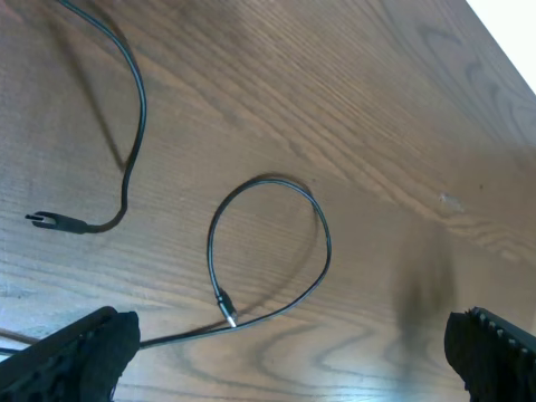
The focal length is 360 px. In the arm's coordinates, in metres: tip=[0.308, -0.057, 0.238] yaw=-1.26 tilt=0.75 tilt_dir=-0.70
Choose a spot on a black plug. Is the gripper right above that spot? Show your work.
Black plug: pixel (44, 219)
Going straight down, the gripper lands at: (100, 219)
Gap right in the picture ≈ -0.038 m
Gap up in the picture ≈ 0.003 m
Picture right, in the arm's axes = (cos(yaw), sin(yaw)) = (cos(-1.26), sin(-1.26)) = (0.306, -0.952)
Picture up, in the arm's axes = (-sin(yaw), cos(yaw)) = (0.952, 0.306)
Move = gap right × picture right + gap up × picture up = -0.038 × (0.306, -0.952) + 0.003 × (0.952, 0.306) = (-0.009, 0.037) m
New position = tip + move = (0.308, -0.057) + (-0.009, 0.037) = (0.299, -0.020) m
Length of the move = √((-0.009)² + 0.037²) = 0.038 m
Lined up (within 0.02 m)? 0.038 ≥ 0.02, so no
